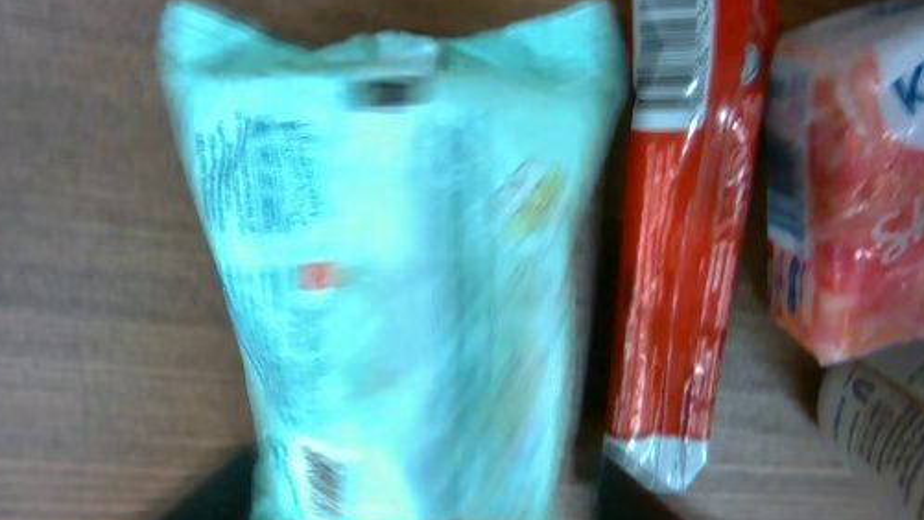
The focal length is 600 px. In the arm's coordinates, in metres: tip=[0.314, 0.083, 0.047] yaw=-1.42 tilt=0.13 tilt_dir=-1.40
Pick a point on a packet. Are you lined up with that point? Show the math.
Packet: at (895, 102)
Where the gripper would land: (394, 291)
Gap right in the image: about 0.095 m
Gap up in the image: about 0.050 m
Image right, in the arm's axes = (cos(yaw), sin(yaw)) = (cos(-1.42), sin(-1.42)) = (0.150, -0.989)
Image up, in the arm's axes = (-sin(yaw), cos(yaw)) = (0.989, 0.150)
Move = gap right * image right + gap up * image up = 0.095 * (0.150, -0.989) + 0.050 * (0.989, 0.150) = (0.064, -0.086) m
Target = tip + move = (0.314, 0.083) + (0.064, -0.086) = (0.378, -0.003) m
Length of the move = sqrt(0.064^2 + (-0.086)^2) = 0.107 m
Lined up (within 0.02 m)? 0.107 >= 0.02, so no
